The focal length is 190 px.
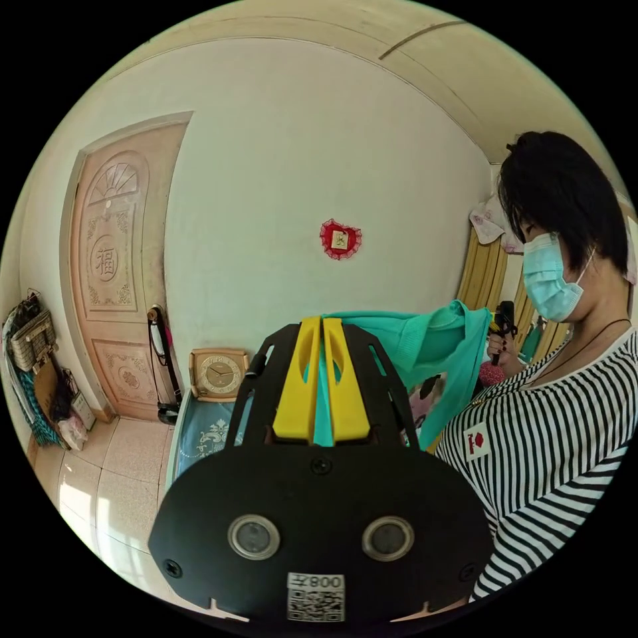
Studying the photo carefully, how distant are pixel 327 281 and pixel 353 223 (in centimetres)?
47.9

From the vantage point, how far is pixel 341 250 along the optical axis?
4.304ft

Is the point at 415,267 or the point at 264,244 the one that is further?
the point at 415,267

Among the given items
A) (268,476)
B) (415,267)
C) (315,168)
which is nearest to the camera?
(268,476)

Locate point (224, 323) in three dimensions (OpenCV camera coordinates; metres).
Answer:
(-0.698, -0.013, 1.225)

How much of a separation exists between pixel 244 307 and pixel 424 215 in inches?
67.41

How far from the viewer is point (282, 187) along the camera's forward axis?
0.991m

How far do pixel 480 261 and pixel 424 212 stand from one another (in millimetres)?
925

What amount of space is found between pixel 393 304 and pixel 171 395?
218.4 centimetres

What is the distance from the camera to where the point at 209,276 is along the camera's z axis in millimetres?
1069

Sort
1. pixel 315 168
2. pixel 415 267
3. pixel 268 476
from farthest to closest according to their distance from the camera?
pixel 415 267
pixel 315 168
pixel 268 476

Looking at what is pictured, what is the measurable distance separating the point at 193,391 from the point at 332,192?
70.37 inches

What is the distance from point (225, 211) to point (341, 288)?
996mm

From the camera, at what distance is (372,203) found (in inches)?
47.75

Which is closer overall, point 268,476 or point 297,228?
point 268,476

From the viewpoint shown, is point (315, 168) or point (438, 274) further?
point (438, 274)

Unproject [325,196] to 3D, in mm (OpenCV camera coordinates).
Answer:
(27, -880, 1099)

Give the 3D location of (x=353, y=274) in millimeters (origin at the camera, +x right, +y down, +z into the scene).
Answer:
(251, -396, 1424)

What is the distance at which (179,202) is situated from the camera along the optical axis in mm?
795

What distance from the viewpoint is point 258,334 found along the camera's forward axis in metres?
1.349

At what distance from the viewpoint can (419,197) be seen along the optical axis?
50.21 inches

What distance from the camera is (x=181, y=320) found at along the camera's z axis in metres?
1.096

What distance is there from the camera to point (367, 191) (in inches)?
45.59
